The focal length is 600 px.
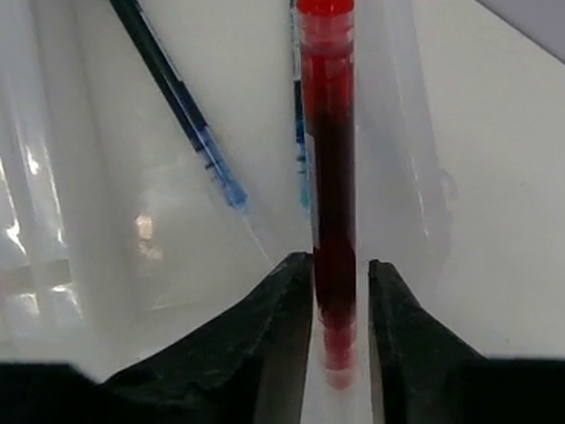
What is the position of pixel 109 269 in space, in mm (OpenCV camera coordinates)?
(-63, 21, 230)

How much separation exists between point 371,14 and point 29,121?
0.11m

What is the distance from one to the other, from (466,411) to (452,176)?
0.24 meters

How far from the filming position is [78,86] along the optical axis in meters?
0.23

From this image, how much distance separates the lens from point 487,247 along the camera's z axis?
10.61 inches

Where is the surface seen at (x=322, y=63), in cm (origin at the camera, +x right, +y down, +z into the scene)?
(0.7, -2.5, 10.0)

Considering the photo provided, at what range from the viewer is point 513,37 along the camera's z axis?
0.27 metres

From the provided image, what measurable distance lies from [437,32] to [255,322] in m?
0.20

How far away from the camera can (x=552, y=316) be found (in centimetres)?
27.4

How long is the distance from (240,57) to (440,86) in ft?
0.29

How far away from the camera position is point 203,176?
0.25 m

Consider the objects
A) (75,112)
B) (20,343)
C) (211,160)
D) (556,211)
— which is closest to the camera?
(20,343)

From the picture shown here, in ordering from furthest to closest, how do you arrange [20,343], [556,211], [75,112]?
[556,211] → [75,112] → [20,343]

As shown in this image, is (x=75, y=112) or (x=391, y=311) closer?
(x=391, y=311)

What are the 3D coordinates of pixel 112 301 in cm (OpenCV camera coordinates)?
(-6.0, 3.2, 22.6)

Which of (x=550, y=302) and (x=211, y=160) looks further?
(x=550, y=302)

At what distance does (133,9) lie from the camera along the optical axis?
239 mm

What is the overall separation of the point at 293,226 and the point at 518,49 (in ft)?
0.43

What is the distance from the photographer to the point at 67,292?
0.582 feet

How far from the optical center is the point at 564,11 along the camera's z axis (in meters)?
0.26

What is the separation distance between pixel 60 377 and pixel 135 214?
21.0cm

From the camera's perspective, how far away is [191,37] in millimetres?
249

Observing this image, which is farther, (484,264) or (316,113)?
(484,264)
